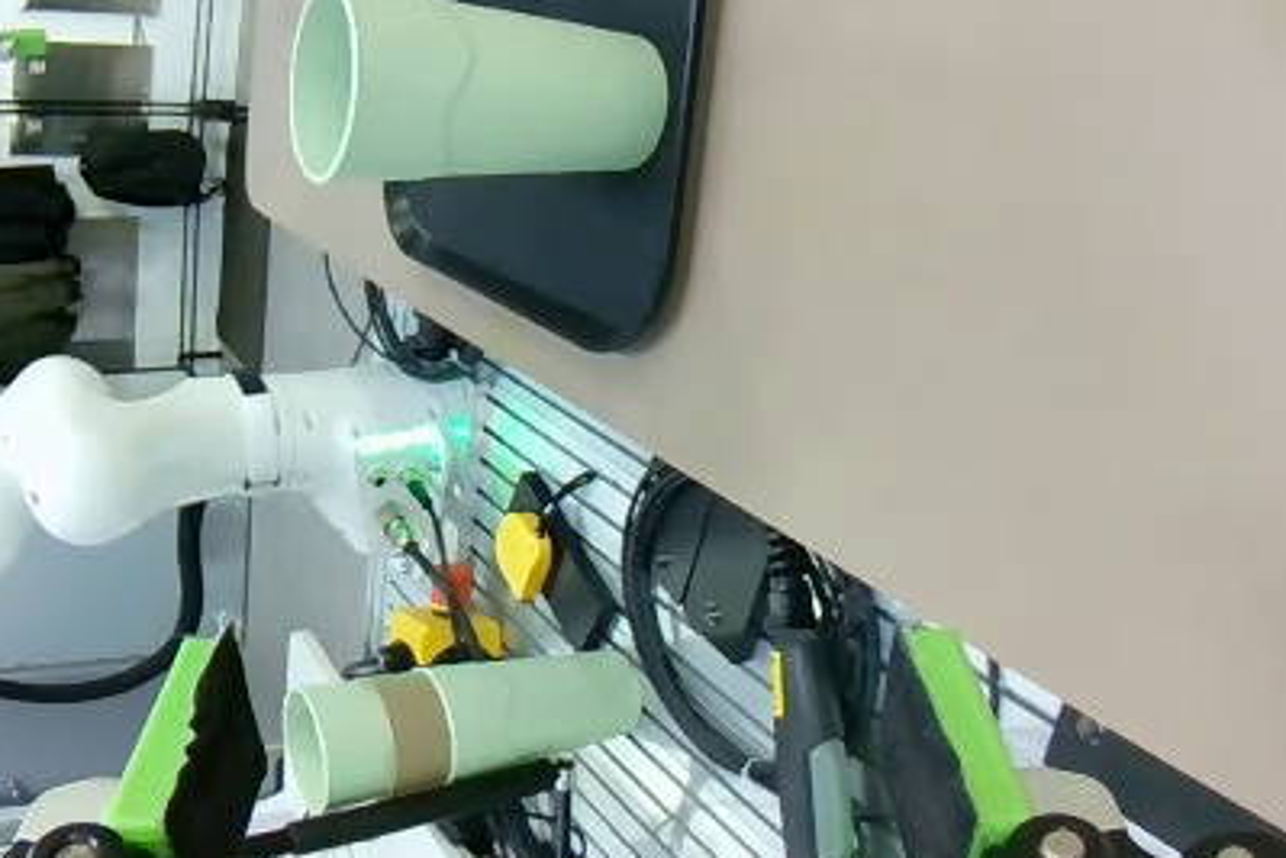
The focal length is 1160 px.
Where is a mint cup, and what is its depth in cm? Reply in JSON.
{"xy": [475, 88], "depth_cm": 47.4}
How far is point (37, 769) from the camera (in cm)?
466.3
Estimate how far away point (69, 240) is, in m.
4.311
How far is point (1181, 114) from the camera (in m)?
0.309
